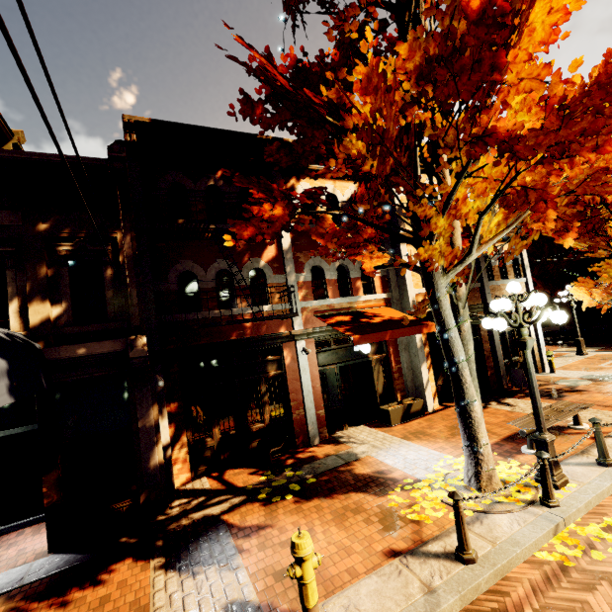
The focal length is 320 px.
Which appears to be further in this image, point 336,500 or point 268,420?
point 268,420

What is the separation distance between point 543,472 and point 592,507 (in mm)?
963

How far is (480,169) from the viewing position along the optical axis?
195 inches

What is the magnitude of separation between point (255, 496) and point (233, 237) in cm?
664

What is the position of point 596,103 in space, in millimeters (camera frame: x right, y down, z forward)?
(3283, -2288, 3610)

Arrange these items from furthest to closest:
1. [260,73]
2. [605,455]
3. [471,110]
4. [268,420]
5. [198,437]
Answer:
[268,420], [198,437], [605,455], [260,73], [471,110]

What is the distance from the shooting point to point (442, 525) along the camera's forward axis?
5.07 meters

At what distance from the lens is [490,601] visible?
378 cm

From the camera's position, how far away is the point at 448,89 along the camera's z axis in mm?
3867

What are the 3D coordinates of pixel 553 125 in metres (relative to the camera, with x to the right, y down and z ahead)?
(3.03, -2.22, 3.92)

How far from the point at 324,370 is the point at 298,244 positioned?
4.11 meters

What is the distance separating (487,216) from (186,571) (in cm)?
753

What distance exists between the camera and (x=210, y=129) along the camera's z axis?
351 inches

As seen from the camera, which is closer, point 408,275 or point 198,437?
point 198,437

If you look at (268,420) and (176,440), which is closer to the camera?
(176,440)

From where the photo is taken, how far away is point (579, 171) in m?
5.23

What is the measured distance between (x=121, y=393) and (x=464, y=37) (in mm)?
7938

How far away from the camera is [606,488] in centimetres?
539

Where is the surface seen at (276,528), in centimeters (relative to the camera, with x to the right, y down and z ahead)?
(-53, 394, 559)

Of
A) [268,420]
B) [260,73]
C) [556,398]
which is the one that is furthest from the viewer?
[556,398]

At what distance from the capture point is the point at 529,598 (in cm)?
375

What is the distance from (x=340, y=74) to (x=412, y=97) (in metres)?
1.14

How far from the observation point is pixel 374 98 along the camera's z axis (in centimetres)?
339
